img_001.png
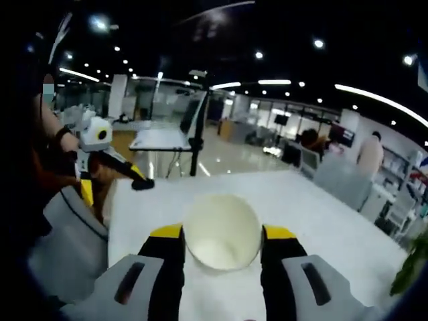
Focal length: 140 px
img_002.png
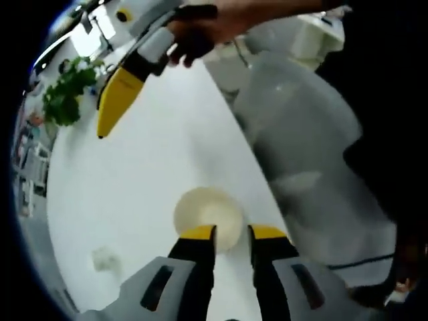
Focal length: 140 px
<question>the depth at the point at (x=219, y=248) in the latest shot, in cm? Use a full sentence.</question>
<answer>The depth of the point at (x=219, y=248) in the latest shot is 12.5cm.</answer>
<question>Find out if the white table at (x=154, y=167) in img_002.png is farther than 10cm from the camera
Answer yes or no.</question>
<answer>Yes</answer>
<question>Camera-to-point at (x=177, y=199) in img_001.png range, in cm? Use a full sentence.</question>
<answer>The scene depth at the point at (x=177, y=199) in img_001.png is 49.3cm.</answer>
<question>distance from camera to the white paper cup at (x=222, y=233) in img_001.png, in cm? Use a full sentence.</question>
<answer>The distance from the camera to the white paper cup at (x=222, y=233) in img_001.png is 10.2cm.</answer>
